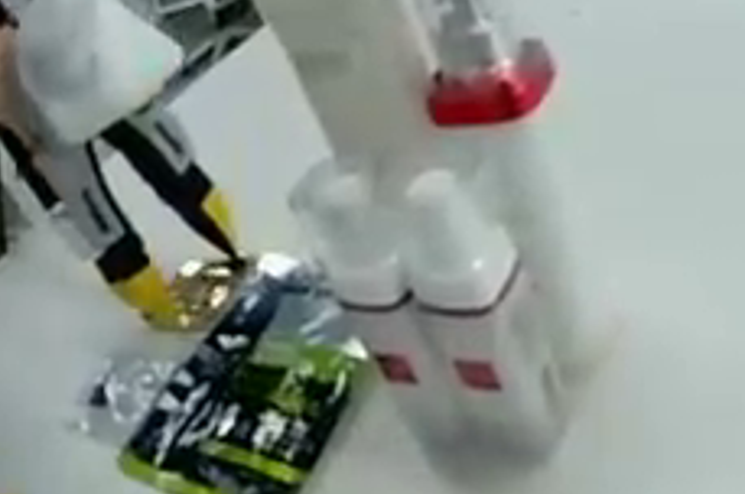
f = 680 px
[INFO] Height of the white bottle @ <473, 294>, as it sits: 11.3cm
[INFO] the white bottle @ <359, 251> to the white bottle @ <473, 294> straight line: 3.6cm
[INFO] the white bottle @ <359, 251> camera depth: 20.3cm
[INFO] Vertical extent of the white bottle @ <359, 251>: 11.8cm
